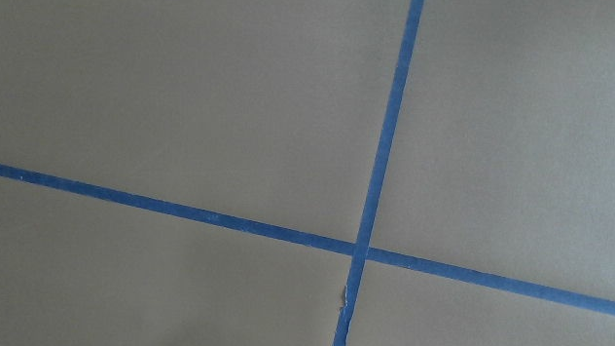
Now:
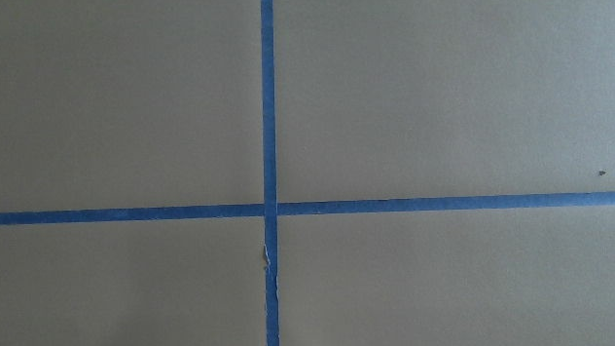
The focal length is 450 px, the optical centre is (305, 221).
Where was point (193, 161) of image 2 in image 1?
[295, 183]
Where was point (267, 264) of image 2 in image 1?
[343, 305]
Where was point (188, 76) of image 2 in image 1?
[311, 97]
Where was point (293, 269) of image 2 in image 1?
[369, 317]
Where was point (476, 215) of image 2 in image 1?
[571, 313]
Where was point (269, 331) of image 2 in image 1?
out of view
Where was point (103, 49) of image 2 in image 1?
[234, 50]
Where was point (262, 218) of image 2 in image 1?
[350, 258]
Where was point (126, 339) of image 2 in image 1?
[187, 342]
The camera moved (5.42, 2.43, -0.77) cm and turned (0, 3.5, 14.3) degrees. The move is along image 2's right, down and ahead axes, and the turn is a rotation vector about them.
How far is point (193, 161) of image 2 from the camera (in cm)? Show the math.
Match in image 1: (295, 183)
Lens distortion: small
With the camera's turn undone = (295, 183) rotated by (0, -3.5, -14.3) degrees = (259, 190)
Shift in x = 259 - 193 = 66 px
Pixels from centre = 259 - 305 = -46 px
Depth = (focal length × move right - pixels from centre × move ahead) / shift = (450 × 5.42 - (-46) × (-0.77)) / 66 = (2439 - 35.42) / 66 = 2403.58 / 66 = 36.4 cm
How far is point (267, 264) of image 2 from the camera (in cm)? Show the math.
Match in image 1: (343, 305)
Lens distortion: small
With the camera's turn undone = (343, 305) rotated by (0, -3.5, -14.3) degrees = (335, 296)
Shift in x = 335 - 267 = 68 px
Pixels from centre = 335 - 305 = 30 px
Depth = (focal length × move right - pixels from centre × move ahead) / shift = (450 × 5.42 - 30 × (-0.77)) / 68 = (2439 - (-23.1)) / 68 = 2462.1 / 68 = 36.2 cm
